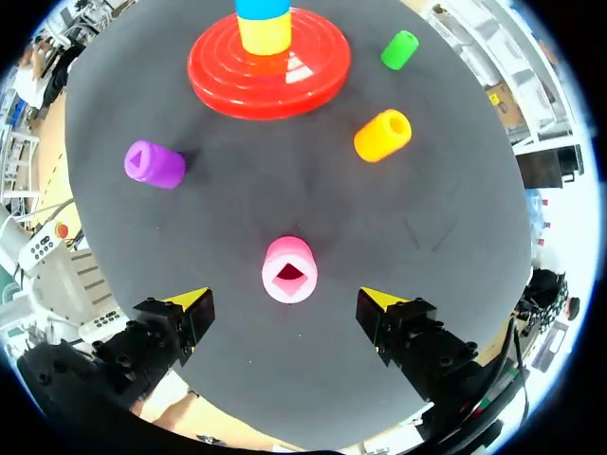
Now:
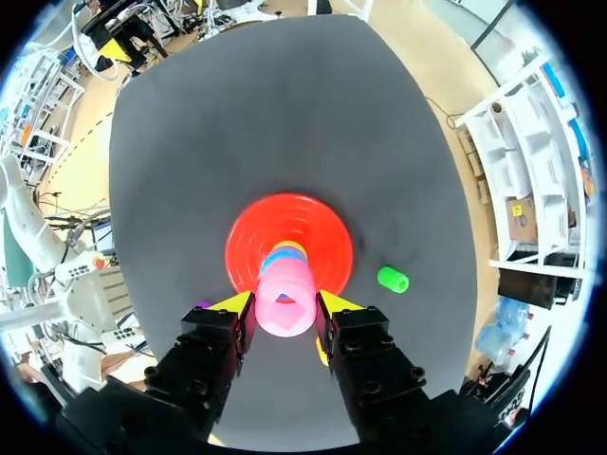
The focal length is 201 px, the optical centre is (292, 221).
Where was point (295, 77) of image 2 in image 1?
out of view
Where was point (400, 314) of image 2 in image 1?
[432, 101]
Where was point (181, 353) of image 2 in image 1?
on the gripper
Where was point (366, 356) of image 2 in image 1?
on the gripper
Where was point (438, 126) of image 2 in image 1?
out of view
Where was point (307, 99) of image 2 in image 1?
out of view
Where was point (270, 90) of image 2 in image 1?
out of view
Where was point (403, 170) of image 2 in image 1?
out of view
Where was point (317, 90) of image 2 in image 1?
out of view
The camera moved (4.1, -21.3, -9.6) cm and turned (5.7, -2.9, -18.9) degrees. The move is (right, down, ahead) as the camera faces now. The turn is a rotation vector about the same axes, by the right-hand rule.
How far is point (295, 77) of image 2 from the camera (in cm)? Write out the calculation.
In image 1: out of view, so can't triangulate
Estimated depth ≈ 28.0 cm
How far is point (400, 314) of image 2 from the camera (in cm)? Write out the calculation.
In image 1: (432, 101)
Lens distortion: too large to triangulate
Estimated depth ≈ 26.2 cm
